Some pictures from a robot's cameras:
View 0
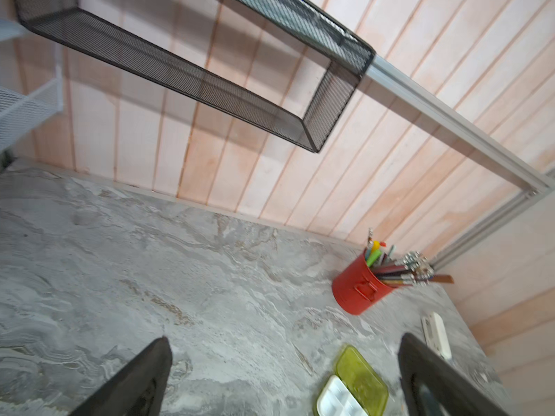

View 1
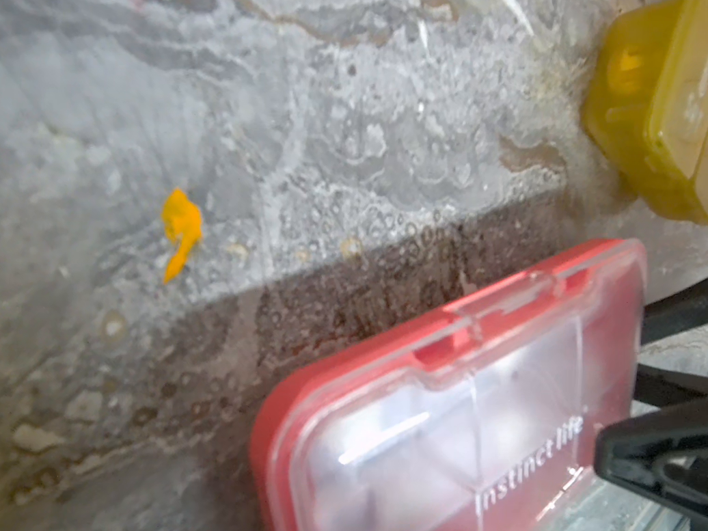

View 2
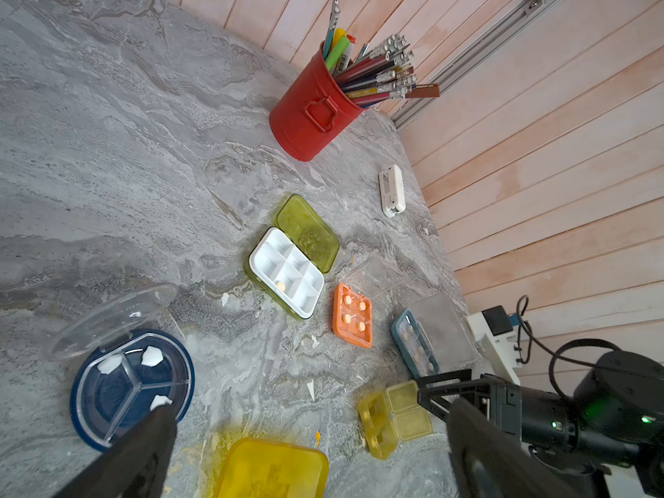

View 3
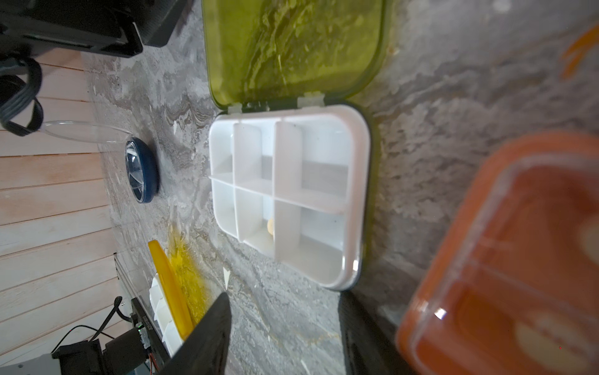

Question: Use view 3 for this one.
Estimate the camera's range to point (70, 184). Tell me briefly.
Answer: About 51.2 cm.

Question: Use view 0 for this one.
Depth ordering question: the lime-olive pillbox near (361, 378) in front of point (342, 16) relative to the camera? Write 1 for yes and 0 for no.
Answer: 0

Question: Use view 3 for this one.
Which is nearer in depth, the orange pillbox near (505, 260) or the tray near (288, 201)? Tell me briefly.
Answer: The orange pillbox, I think.

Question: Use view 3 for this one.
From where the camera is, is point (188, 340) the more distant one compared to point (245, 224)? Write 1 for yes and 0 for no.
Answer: 0

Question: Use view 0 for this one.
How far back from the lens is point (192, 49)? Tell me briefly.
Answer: Depth: 35.8 cm.

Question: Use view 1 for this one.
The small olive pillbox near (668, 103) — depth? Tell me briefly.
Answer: The camera is 11.8 cm from the small olive pillbox near (668, 103).

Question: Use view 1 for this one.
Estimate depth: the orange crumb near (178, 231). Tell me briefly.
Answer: About 7.6 cm.

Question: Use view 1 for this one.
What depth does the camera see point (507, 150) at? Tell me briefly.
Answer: Point (507, 150) sits about 11.9 cm away.

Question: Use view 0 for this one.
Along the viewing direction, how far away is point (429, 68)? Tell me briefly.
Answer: That's 41.4 cm.

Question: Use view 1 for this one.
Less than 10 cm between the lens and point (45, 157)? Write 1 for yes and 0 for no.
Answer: 1

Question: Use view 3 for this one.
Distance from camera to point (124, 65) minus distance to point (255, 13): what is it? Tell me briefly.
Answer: It's 16.0 cm deeper.

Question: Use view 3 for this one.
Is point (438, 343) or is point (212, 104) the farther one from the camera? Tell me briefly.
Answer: Point (212, 104) sits farther back.

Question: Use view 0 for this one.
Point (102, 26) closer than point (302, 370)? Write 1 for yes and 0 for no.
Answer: 1

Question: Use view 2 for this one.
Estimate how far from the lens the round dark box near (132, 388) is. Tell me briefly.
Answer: Somewhere near 17.8 cm.

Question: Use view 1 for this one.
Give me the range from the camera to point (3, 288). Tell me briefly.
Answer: 6.4 cm.

